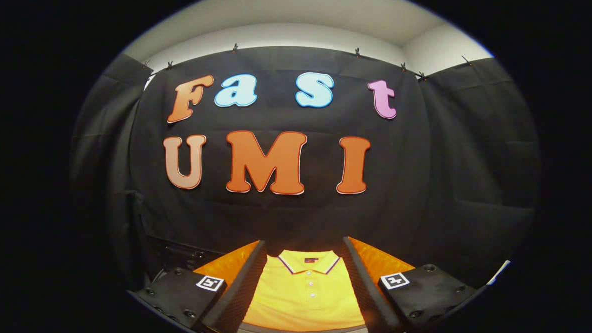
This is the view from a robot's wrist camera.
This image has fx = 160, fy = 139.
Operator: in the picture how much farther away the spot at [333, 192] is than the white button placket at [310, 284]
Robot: Around 46.3 centimeters
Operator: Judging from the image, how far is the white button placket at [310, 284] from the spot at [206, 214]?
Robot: Around 66.7 centimeters
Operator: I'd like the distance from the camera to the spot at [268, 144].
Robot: Around 71.5 centimeters
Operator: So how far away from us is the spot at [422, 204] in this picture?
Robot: Around 79.4 centimeters
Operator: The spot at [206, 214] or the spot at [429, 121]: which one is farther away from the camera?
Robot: The spot at [429, 121]
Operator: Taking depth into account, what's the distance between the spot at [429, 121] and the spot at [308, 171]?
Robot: Around 101.2 centimeters
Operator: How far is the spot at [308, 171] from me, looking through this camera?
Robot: Around 73.4 centimeters
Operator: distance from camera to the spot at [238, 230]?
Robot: Around 73.3 centimeters
